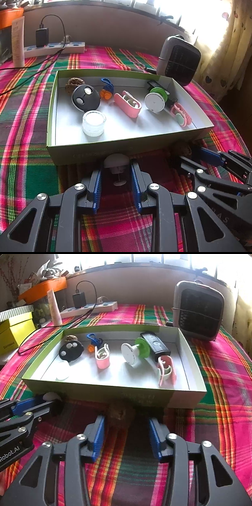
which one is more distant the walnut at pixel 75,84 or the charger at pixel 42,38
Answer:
charger
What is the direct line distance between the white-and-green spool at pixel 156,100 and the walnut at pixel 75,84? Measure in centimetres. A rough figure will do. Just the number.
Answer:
13
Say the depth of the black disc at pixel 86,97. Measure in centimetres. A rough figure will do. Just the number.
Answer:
16
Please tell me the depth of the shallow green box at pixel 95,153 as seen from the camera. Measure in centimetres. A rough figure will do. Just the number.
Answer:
11
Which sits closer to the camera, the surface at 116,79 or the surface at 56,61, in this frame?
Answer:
surface at 116,79
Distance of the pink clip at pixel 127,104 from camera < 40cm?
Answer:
Yes.
